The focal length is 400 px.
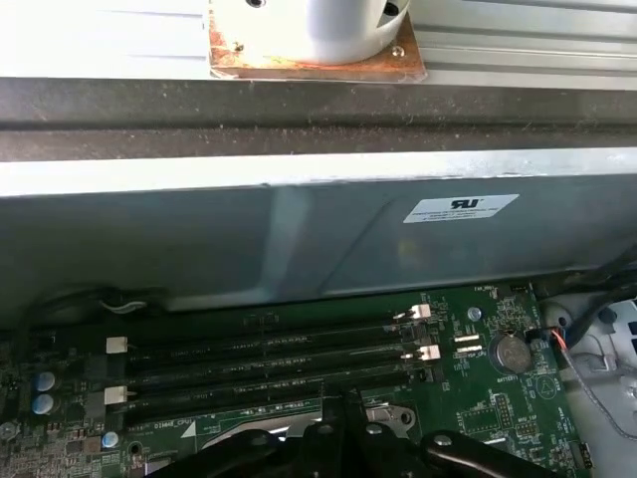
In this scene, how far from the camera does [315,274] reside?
16.2 cm

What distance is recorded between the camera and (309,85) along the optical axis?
2.56 inches

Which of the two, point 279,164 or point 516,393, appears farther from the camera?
point 516,393

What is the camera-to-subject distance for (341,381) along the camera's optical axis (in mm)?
193

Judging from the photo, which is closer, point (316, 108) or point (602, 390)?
point (316, 108)

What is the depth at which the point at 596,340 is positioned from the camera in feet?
0.830

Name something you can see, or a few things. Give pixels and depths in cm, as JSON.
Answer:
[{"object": "round coin battery", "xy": [511, 350], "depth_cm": 21.2}]

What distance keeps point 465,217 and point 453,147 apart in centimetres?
5.9

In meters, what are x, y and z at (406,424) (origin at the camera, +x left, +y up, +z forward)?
(-0.043, -0.089, 0.193)

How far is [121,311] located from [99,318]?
0.018m

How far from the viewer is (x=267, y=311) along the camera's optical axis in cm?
20.1

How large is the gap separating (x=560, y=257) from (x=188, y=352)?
190mm

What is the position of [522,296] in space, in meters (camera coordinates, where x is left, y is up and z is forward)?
(-0.121, -0.031, 0.232)

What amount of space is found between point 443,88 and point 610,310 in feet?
0.845

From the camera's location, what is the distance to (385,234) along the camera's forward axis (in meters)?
0.128

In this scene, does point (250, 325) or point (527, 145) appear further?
point (250, 325)

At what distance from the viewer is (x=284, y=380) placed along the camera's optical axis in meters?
0.190

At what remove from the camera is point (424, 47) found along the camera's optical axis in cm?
31.4
